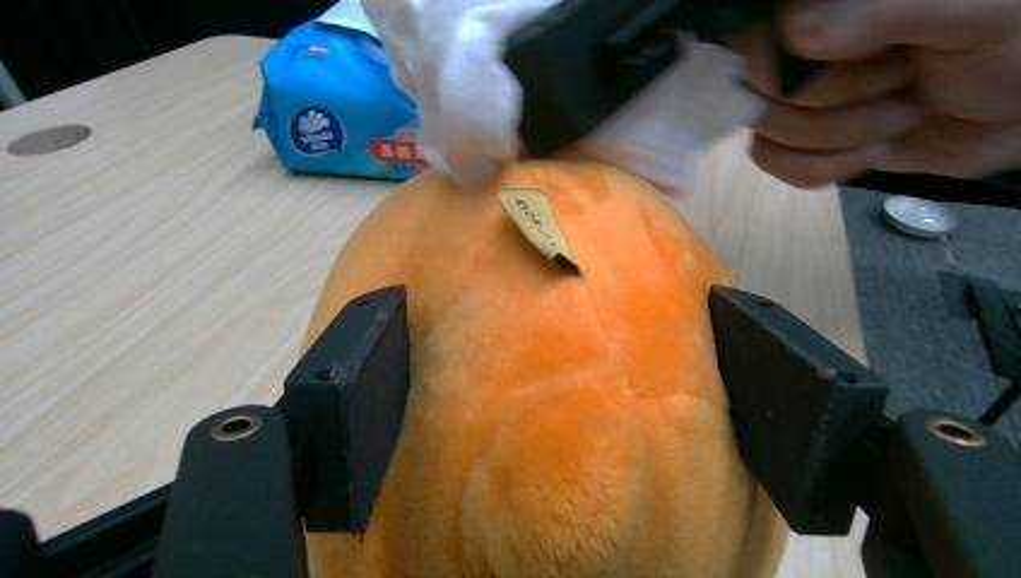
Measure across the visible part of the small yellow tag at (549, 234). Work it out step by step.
Actual span ≈ 1.8 cm
Edge pixels: (514, 189), (578, 273)
Span in pixels = sqrt((578 - 514)^2 + (273 - 189)^2) = 106 px
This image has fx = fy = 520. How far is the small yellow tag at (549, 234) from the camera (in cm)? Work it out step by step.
Distance = focal length * actual span / span in pixels = 520 * 1.8 / 106 = 8.8 cm
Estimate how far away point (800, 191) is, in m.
0.311
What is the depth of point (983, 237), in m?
1.395
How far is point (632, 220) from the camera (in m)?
0.092
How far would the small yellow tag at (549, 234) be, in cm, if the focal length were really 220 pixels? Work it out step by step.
Distance = focal length * actual span / span in pixels = 220 * 1.8 / 106 = 3.7 cm
